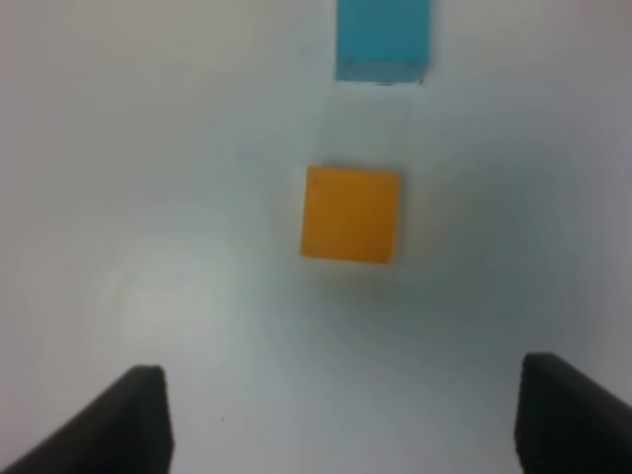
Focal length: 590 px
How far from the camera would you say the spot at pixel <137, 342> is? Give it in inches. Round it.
12 in.
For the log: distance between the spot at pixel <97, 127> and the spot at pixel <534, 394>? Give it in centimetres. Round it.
It's about 25 cm.
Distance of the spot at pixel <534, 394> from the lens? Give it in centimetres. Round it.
Estimated at 11 cm.
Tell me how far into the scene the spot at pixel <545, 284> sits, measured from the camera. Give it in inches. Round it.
Estimated at 12 in.
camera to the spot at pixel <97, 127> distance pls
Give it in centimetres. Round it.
Close to 30 cm.
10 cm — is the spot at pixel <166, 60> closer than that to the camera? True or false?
false
